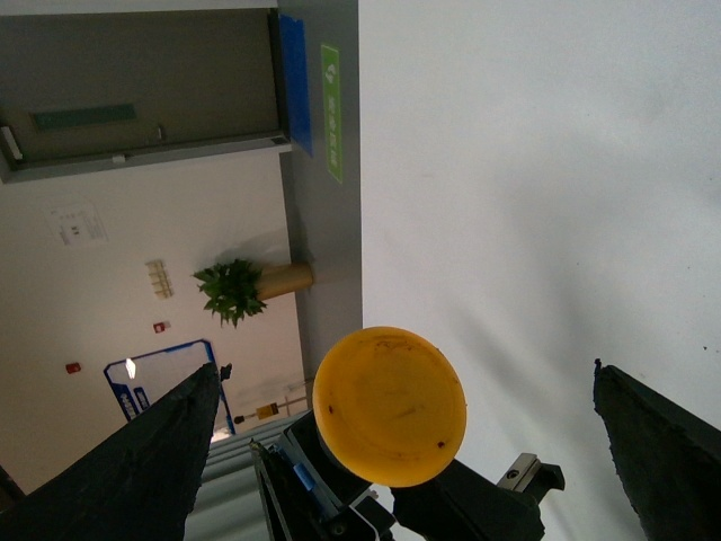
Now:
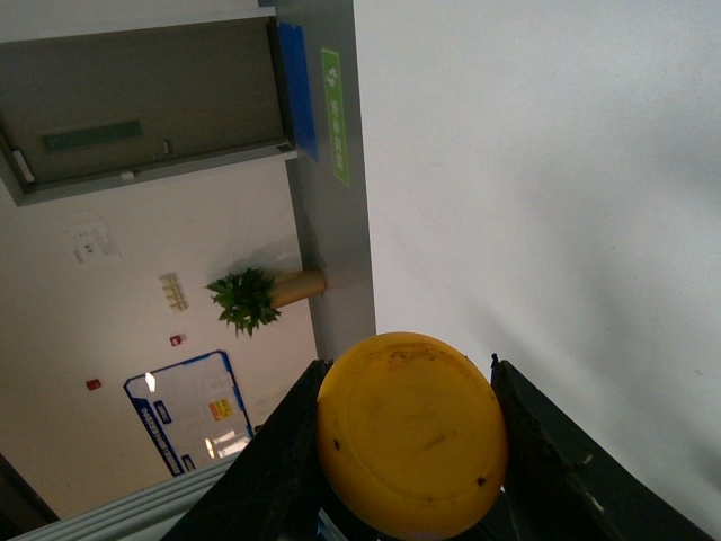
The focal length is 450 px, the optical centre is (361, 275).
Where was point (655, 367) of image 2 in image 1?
hidden
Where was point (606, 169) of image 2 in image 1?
[576, 194]
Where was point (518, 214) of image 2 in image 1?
[499, 227]
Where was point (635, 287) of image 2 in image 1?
[595, 299]
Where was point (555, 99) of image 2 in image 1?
[536, 128]
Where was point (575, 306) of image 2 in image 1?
[544, 312]
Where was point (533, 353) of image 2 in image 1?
[506, 353]
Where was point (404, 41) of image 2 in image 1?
[405, 59]
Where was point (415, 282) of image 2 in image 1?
[402, 282]
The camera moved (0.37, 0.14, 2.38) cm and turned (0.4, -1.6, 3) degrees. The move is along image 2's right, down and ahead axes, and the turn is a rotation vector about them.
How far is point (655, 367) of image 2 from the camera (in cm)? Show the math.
Match in image 1: hidden, so can't triangulate
Depth ≈ 19.1 cm
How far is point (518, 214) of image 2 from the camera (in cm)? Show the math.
Match in image 1: (499, 227)
Lens distortion: small
With the camera's turn undone = (499, 227) rotated by (-0.4, 1.6, -3) degrees = (510, 222)
Disparity in x = 510 − 518 = -8 px, too small to triangulate
Depth ≈ 24.4 cm
